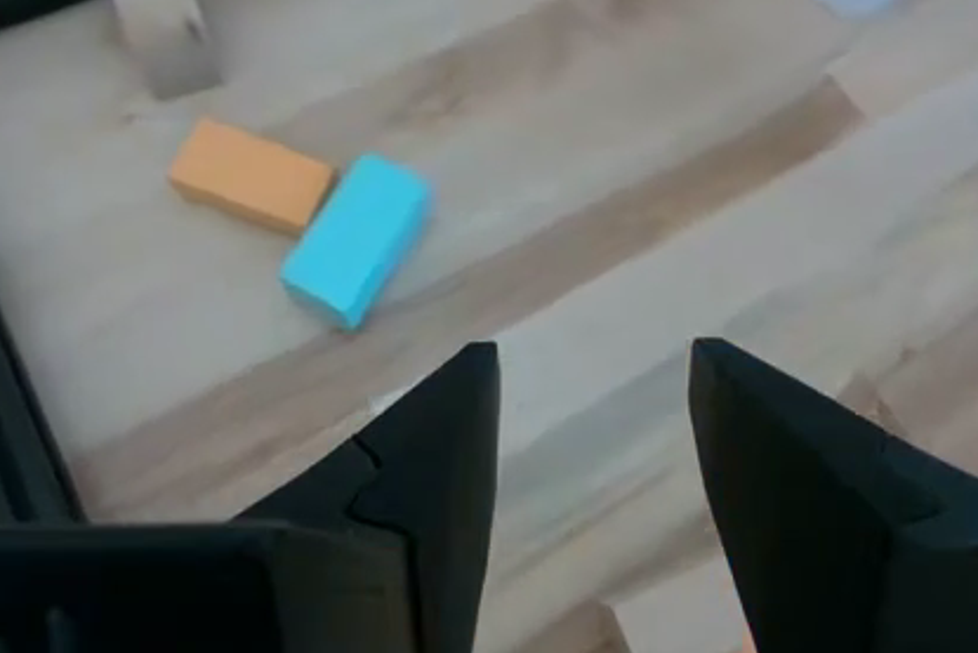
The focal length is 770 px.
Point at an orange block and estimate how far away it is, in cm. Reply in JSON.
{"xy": [250, 177], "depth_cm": 30.8}
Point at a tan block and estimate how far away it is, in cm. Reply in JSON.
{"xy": [163, 29], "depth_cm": 31.7}
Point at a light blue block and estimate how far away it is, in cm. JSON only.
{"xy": [352, 241], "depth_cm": 28.9}
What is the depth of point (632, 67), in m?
0.37
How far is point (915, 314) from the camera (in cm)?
34.1
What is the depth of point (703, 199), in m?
0.35
